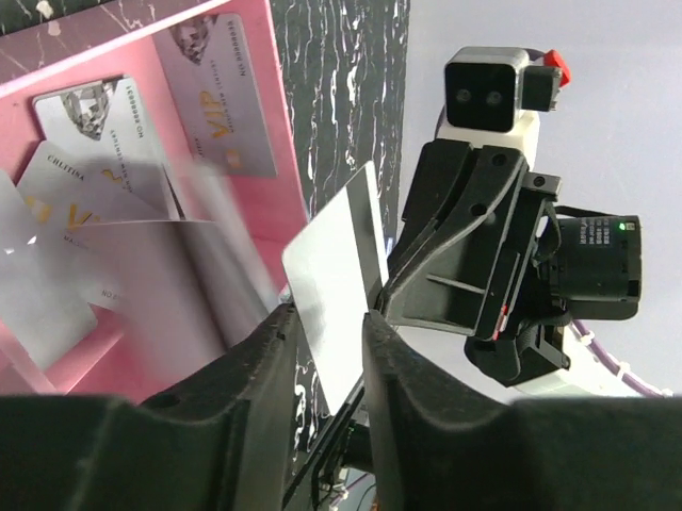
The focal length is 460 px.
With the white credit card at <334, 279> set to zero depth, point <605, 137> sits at 515 mm.
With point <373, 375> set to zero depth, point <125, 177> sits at 121 mm.
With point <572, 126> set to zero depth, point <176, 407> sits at -610 mm.
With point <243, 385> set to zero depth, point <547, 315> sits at 245 mm.
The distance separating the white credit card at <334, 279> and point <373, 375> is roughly 60 mm.
